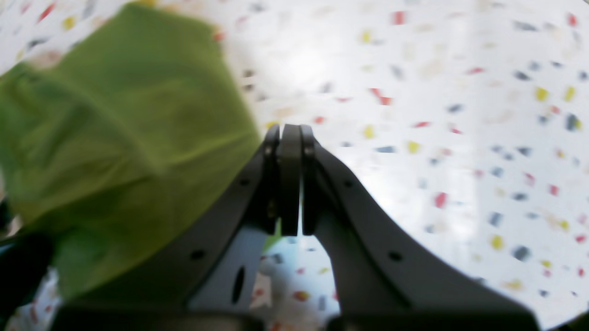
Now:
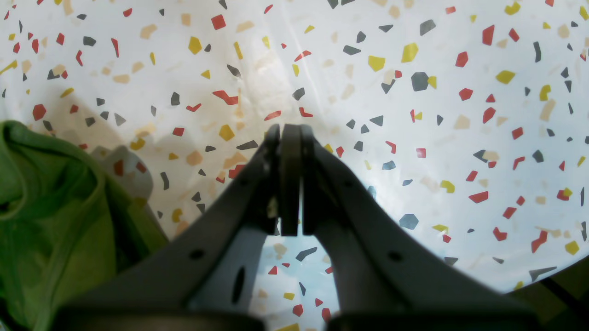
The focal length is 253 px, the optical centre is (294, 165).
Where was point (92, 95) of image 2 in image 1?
[241, 65]
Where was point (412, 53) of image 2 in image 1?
[574, 98]
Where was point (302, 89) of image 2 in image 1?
[459, 108]
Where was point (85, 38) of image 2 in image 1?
[251, 5]
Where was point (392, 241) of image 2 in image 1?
on the gripper
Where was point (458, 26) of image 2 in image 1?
out of view
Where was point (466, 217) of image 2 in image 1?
[575, 264]
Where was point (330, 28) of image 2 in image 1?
[504, 55]
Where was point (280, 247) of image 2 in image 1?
hidden
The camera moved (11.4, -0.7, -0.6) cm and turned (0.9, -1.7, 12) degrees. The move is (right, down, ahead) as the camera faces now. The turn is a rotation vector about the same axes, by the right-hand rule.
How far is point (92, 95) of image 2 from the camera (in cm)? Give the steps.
Match in image 1: (241, 65)
Lens distortion: small
With the camera's turn undone = (241, 65) rotated by (-0.9, 1.7, -12) degrees = (230, 82)
Disparity in x = 230 - 92 = 138 px
Pixels from centre = 230 - 294 = -64 px
Depth = (focal length * move right - pixels from centre * move ahead) / disparity = (253 * 11.4 - (-64) * (-0.6)) / 138 = (2884.2 - 38.4) / 138 = 2845.8 / 138 = 20.6 cm
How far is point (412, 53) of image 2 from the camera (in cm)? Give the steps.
Match in image 1: (574, 98)
Lens distortion: too large to triangulate
Estimated depth ≈ 18.8 cm
